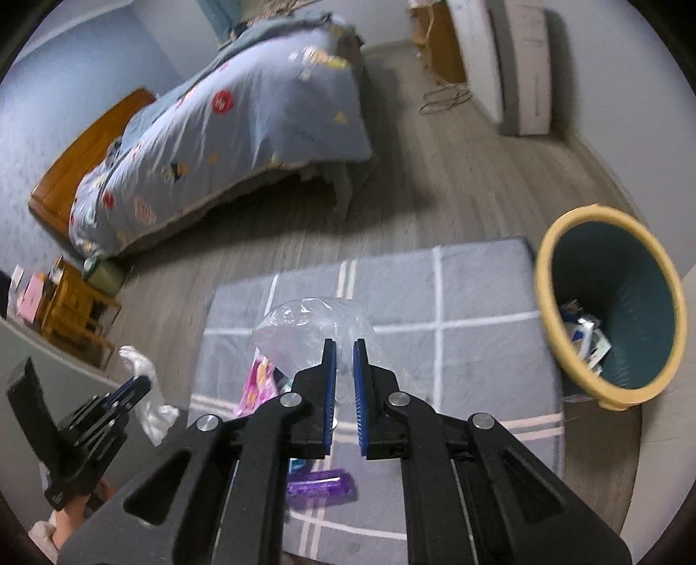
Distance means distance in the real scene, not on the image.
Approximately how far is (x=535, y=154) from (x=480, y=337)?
2.577 feet

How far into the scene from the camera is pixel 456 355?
26.5cm

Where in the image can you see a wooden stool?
(74, 309)

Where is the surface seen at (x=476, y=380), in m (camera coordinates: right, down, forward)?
(0.138, 0.100, 0.243)

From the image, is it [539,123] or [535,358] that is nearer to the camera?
[535,358]

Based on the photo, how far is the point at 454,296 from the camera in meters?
0.299

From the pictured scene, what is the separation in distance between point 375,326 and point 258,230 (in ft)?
2.389

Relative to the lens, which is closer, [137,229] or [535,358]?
[535,358]

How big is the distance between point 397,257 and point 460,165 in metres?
0.581

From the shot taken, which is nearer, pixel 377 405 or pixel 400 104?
pixel 377 405

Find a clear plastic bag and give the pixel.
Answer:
(305,330)

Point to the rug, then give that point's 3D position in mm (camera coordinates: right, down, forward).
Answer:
[479, 304], at (155, 23, 280)

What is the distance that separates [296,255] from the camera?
30.48 inches

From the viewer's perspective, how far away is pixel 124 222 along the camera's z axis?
37.90 inches

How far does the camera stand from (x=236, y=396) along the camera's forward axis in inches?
13.38

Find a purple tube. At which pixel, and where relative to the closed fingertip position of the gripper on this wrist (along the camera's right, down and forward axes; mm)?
(320,487), offset (-25, 168, 84)

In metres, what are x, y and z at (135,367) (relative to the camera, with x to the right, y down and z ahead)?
(-0.212, 0.084, 0.202)

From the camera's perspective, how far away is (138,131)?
3.442ft

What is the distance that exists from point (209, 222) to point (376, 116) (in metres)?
0.923

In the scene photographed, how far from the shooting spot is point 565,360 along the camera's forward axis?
18.4cm

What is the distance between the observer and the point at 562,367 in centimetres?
19.1
